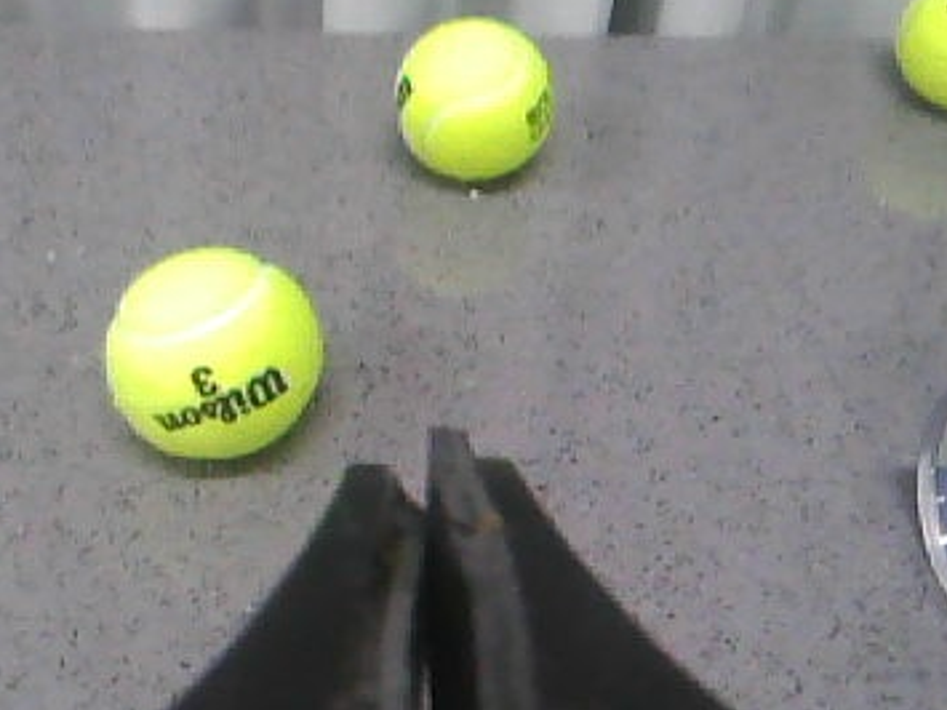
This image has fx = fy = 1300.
Suppose the frame gets spun around a half turn. Would the Wilson tennis ball near x=476, y=102 then be to the left or right of the yellow ball near x=214, y=342?
Answer: Left
If the photo is revealed on screen with a downward wipe, which of the yellow ball near x=214, y=342 or the Wilson tennis ball near x=476, y=102 shows up first?
Answer: The Wilson tennis ball
If this photo were mirrored by mistake, on which side of the yellow ball near x=214, y=342 would the Wilson tennis ball near x=476, y=102 appear, left or right?
Answer: Left
